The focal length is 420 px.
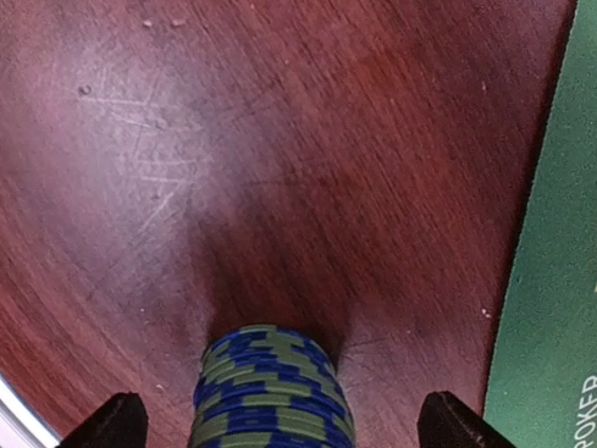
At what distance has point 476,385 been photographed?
121mm

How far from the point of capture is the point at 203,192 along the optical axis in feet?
0.333

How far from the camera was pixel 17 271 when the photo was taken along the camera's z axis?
0.109 meters

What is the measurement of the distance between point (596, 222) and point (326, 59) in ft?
0.302

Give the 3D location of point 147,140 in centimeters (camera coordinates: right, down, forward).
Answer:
(-3.8, -2.1, 9.8)

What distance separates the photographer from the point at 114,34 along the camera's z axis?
0.089m

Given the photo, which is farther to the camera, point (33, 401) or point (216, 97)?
point (33, 401)

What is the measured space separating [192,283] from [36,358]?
2.75 inches

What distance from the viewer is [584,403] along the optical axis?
0.407 feet

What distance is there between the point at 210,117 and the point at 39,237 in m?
0.063

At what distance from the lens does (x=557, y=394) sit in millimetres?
122

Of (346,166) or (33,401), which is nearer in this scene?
(346,166)

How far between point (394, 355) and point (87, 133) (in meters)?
0.106

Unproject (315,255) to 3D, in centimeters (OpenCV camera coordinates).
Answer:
(0.4, 0.8, 10.7)

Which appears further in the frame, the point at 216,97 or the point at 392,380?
the point at 392,380

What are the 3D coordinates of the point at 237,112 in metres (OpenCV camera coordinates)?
(-0.014, -0.026, 0.096)

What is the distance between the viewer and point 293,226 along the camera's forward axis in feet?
0.343

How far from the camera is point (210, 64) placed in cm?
9.2

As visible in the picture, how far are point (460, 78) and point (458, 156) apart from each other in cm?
2.0

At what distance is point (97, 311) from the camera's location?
112mm

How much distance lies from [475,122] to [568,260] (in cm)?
5.2
